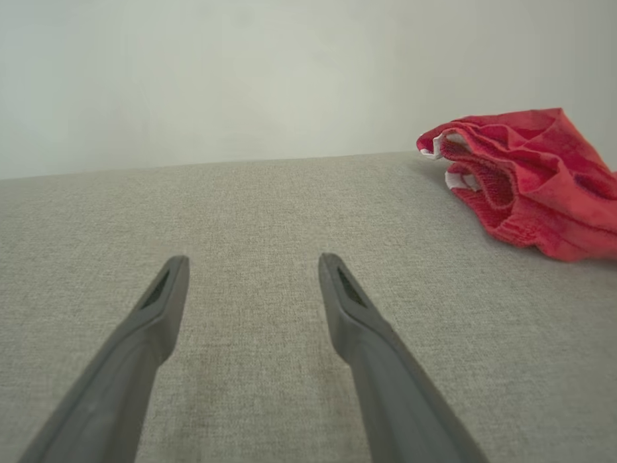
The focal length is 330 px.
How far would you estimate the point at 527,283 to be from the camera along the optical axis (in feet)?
0.621

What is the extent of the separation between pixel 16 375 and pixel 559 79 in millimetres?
690

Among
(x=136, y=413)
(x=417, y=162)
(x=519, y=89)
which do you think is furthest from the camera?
(x=519, y=89)

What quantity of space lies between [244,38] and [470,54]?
0.311 meters

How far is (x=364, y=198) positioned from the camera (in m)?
0.264

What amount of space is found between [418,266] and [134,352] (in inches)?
6.47

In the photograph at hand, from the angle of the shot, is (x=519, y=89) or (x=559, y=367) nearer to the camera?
(x=559, y=367)

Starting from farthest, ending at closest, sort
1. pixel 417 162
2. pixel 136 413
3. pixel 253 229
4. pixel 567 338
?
pixel 417 162 > pixel 253 229 > pixel 567 338 > pixel 136 413

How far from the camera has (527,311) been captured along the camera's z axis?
0.565 ft

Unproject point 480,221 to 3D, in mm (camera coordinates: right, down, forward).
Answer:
(115, -7, 236)

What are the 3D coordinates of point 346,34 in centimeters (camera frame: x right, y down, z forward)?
(4.9, -26.1, 45.6)

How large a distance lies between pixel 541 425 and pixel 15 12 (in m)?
0.646

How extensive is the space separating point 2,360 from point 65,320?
0.030 metres

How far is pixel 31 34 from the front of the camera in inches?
15.56

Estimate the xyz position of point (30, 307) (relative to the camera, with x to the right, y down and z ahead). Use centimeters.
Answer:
(-14.7, 4.0, 15.0)

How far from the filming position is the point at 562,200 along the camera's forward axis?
0.184 m

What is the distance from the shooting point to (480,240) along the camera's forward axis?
0.221 m

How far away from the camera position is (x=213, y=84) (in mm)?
462

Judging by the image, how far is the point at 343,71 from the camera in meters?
0.477

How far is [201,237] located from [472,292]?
0.532 ft

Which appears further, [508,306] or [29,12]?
[29,12]

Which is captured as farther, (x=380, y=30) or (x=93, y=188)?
(x=380, y=30)

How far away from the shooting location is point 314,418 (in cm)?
12.0
